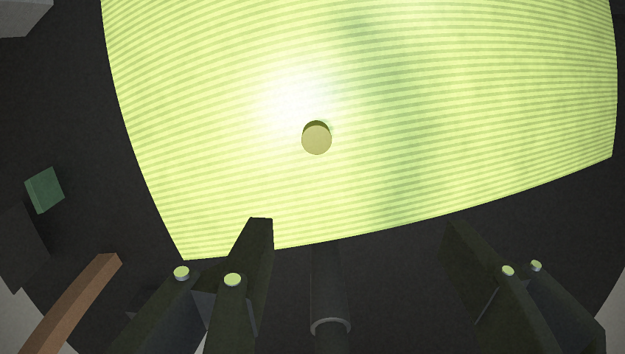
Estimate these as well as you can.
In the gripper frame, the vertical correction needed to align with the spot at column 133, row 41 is 14.6 cm up.
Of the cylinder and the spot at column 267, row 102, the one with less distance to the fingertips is the cylinder.
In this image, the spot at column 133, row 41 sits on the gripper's left.
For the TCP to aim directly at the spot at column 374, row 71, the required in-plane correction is 5.9 cm to the right and 7.3 cm up.
